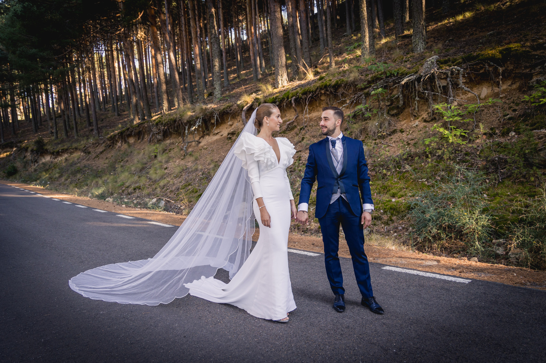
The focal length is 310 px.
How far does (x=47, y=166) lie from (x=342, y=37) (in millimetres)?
31070

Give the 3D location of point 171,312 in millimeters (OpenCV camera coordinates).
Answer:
(-1171, 1517, 3529)

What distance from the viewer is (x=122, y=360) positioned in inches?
103

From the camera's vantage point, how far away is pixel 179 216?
1048 cm

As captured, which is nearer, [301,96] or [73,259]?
[73,259]

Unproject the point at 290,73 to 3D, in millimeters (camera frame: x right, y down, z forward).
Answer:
(1215, -7434, 20953)

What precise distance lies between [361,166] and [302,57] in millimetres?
20877

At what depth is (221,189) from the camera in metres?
4.35

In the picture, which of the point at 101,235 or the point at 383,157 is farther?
the point at 383,157

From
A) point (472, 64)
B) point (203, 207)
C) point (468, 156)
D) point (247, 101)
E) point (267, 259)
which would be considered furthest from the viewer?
point (247, 101)

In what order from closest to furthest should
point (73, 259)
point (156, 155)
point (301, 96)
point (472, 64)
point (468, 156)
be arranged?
point (73, 259) → point (468, 156) → point (472, 64) → point (301, 96) → point (156, 155)

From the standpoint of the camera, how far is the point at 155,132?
2119 centimetres

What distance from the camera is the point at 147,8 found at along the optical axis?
20.4m

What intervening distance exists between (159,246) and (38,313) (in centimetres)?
295

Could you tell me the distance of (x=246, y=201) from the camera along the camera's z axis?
418 cm

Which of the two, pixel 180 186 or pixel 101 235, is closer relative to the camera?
pixel 101 235

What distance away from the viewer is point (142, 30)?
90.6 ft

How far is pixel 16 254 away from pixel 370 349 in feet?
22.2

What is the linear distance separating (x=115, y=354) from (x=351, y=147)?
3.09m

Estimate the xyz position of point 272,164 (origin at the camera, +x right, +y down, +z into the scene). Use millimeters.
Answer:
(-11, -192, 3543)

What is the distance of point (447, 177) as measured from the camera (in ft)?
22.5

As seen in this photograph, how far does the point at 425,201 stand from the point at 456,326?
3.89 meters

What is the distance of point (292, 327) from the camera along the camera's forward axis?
3.10 meters
